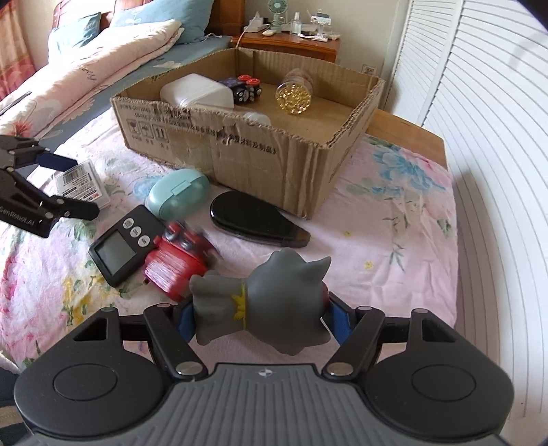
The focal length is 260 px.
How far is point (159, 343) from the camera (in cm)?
6.6
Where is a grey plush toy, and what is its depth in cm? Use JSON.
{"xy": [280, 304], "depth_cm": 11.1}
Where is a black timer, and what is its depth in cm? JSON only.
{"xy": [119, 253], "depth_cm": 18.6}
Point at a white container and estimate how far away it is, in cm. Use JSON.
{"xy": [192, 89], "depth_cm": 25.4}
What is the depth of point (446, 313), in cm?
16.1
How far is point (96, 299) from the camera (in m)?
0.17
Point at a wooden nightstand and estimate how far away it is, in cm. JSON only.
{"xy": [282, 42], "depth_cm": 85.7}
